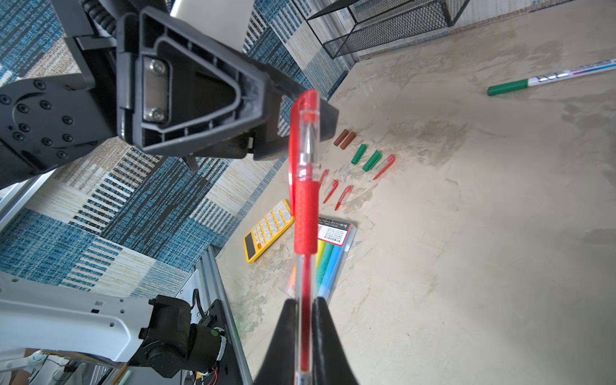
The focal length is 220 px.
Along the camera's viewing axis, the red pen located at (304,213) is 9 cm out.
Looking through the camera, the surface at (289,259) is about 42 cm away.
Straight-line distance, the red pen located at (304,213) to the surface at (439,39): 58 cm.
Measured from the camera, the surface at (353,13) is 59 cm away.
Of the surface at (494,368) and the surface at (345,183), the one sitting further away is the surface at (345,183).
As the crow flies, the surface at (430,174) to the surface at (56,195) is 75 cm.
